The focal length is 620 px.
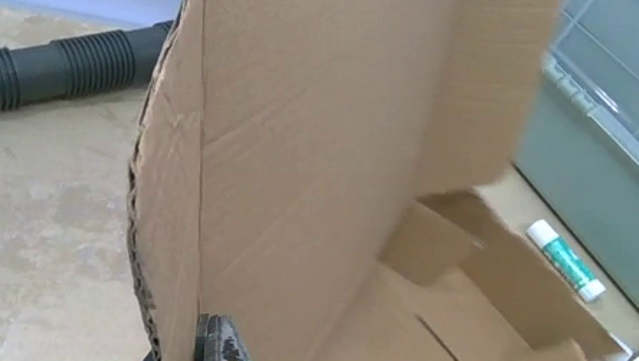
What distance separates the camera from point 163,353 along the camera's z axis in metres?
0.089

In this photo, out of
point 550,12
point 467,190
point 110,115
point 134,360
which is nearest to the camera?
point 550,12

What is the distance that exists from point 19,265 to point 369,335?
0.783 feet

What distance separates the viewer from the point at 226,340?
12.8 centimetres

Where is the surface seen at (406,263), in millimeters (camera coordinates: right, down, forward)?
(61, 61, 454)

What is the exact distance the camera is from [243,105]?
0.143 metres

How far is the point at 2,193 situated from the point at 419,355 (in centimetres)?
31.3

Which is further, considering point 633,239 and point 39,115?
point 633,239

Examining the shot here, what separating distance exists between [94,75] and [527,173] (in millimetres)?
429

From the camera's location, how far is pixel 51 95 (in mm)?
477

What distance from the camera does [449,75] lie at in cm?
35.5

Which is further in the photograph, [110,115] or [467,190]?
[110,115]

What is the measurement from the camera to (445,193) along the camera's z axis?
1.379ft

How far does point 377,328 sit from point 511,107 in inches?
6.60

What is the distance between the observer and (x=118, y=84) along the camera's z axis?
0.518 meters

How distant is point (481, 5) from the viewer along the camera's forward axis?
33.6cm

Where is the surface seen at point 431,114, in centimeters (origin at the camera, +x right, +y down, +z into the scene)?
(6.0, -3.6, 35.7)

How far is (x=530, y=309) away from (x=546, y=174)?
0.704ft

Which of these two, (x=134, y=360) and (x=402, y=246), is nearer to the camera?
(x=134, y=360)

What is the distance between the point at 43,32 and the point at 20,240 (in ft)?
0.792

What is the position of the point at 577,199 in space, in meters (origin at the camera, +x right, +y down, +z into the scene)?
(0.236, 0.019, 0.608)

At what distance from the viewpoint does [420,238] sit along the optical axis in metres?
0.440

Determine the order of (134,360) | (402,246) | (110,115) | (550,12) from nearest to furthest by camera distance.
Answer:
(550,12), (134,360), (402,246), (110,115)
